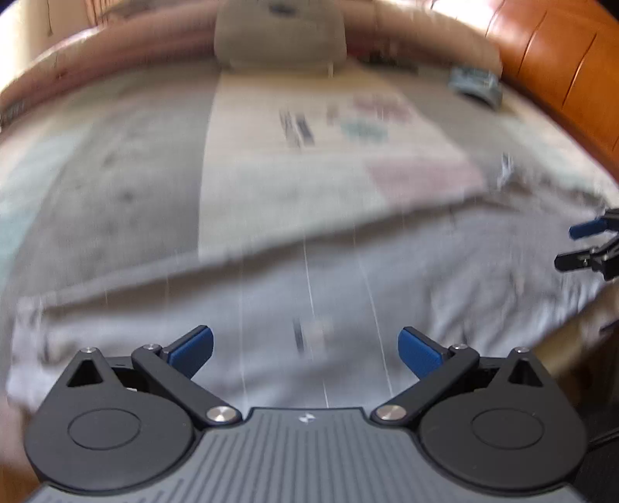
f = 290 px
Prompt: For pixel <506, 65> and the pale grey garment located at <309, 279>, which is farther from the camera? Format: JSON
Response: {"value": "pixel <506, 65>"}

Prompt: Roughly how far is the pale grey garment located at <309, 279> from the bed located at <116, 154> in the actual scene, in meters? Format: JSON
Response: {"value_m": 0.309}

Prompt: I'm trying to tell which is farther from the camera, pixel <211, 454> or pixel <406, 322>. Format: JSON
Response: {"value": "pixel <406, 322>"}

